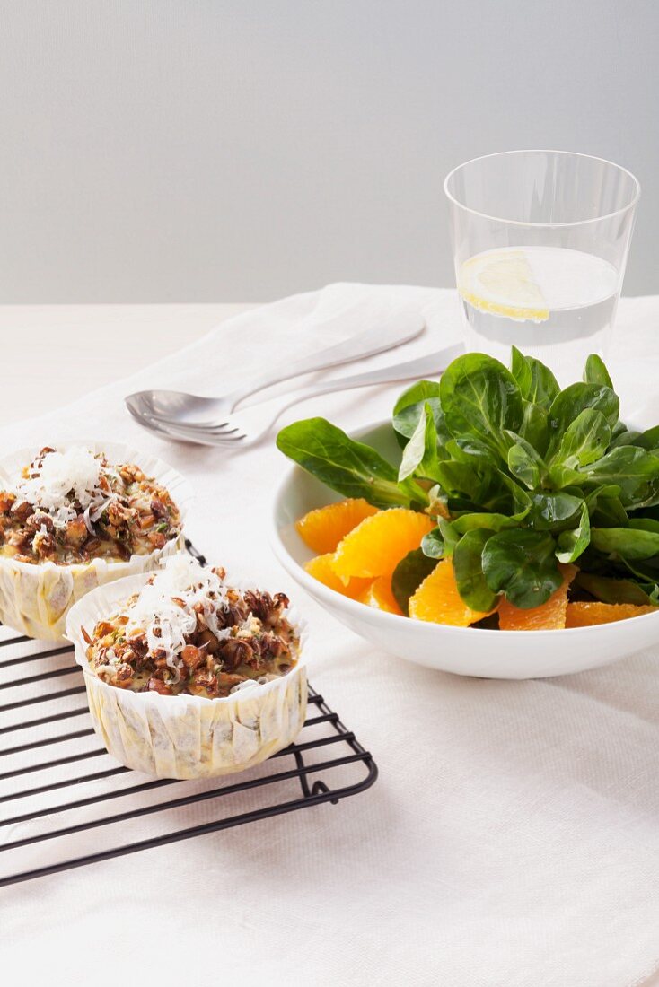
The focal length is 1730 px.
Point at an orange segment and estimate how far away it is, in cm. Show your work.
Pixel: (380, 543)
Opposite edges: (335, 572), (426, 514)
Size in the image = sqrt((426 - 335)**2 + (572 - 514)**2) = 108 px
True size ~ 4.0 cm
Depth = focal length * true size / size in the image = 1730 * 4.0 / 108 = 64.1 cm
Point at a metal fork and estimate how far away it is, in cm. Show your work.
Pixel: (269, 412)
Opposite edges: (145, 426), (460, 353)
Size in the image = sqrt((460 - 145)**2 + (426 - 353)**2) = 323 px
True size ~ 15.9 cm
Depth = focal length * true size / size in the image = 1730 * 15.9 / 323 = 85.2 cm
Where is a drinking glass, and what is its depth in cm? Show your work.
Pixel: (540, 252)
Opposite edges: (540, 151), (562, 382)
Size in the image = sqrt((562 - 540)**2 + (382 - 151)**2) = 232 px
True size ~ 10.0 cm
Depth = focal length * true size / size in the image = 1730 * 10.0 / 232 = 74.6 cm
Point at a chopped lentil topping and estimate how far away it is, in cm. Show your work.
Pixel: (193, 635)
Opposite edges: (86, 640), (294, 630)
Size in the image = sqrt((294 - 86)**2 + (640 - 630)**2) = 208 px
True size ~ 7.4 cm
Depth = focal length * true size / size in the image = 1730 * 7.4 / 208 = 61.5 cm
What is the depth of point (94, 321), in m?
0.971
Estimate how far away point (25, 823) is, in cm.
60.4
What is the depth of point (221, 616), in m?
0.623
